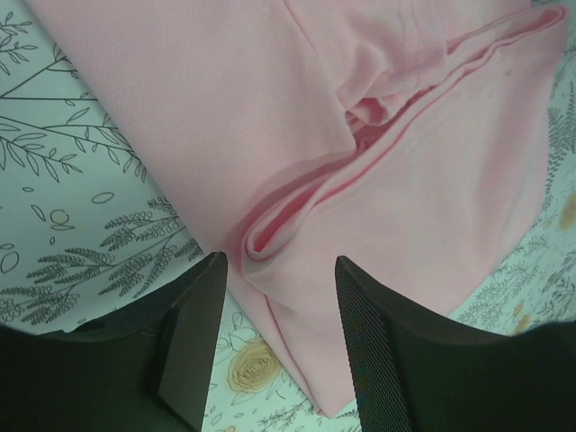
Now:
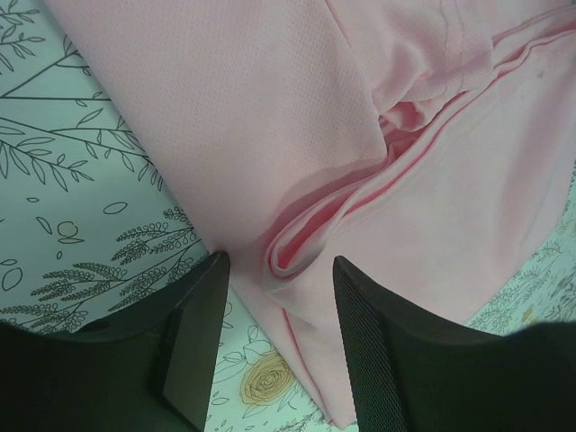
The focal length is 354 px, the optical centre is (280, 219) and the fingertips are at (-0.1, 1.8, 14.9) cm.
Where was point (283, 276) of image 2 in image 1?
[259, 260]
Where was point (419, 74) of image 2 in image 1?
[380, 72]
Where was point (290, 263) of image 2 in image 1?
[265, 247]
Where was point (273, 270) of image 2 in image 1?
[249, 254]
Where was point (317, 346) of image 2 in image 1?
[298, 331]
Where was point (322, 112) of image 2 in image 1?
[291, 109]
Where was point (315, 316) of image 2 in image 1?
[294, 301]
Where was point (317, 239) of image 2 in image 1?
[290, 225]
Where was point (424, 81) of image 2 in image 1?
[386, 78]
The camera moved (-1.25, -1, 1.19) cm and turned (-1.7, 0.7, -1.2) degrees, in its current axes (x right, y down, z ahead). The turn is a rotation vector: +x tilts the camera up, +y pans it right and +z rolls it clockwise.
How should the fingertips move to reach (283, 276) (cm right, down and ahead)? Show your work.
In image 1: (259, 260)
Lens distortion: small
Without the rotation = (259, 260) rotated by (1.7, -0.7, 1.2) degrees = (254, 249)
Parallax in x = 254 - 283 = -29 px
Pixels from centre = 254 - 280 = -26 px
Depth = (focal length × move right - pixels from centre × move ahead) / parallax = (354 × (-1.25) - (-26) × 1.19) / (-29) = (-442.5 - (-30.94)) / (-29) = -411.56 / (-29) = 14.2 cm
Right of the camera = (x - centre x) × depth / focal length = (283 - 280) × 14.2 / 354 = 0.1 cm
Down from the camera = (y - centre y) × depth / focal length = (276 - 219) × 14.2 / 354 = 2.3 cm
From the fingertips = (right, down, depth) - fingertips = (0.1, 2.3, 14.2) - (-0.1, 1.8, 14.9) = (0.2, 0.5, -0.7) cm
Between the fingers? yes
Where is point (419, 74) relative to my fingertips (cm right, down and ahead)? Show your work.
In image 1: (380, 72)
Lens distortion: small
Without the rotation = (380, 72) rotated by (1.7, -0.7, 1.2) degrees = (380, 62)
Parallax in x = 380 - 419 = -39 px
Pixels from centre = 380 - 280 = 100 px
Depth = (focal length × move right - pixels from centre × move ahead) / parallax = (354 × (-1.25) - 100 × 1.19) / (-39) = (-442.5 - 119) / (-39) = -561.5 / (-39) = 14.4 cm
Right of the camera = (x - centre x) × depth / focal length = (419 - 280) × 14.4 / 354 = 5.7 cm
Down from the camera = (y - centre y) × depth / focal length = (74 - 219) × 14.4 / 354 = -5.9 cm
From the fingertips = (right, down, depth) - fingertips = (5.7, -5.9, 14.4) - (-0.1, 1.8, 14.9) = (5.8, -7.7, -0.5) cm
Between the fingers? no
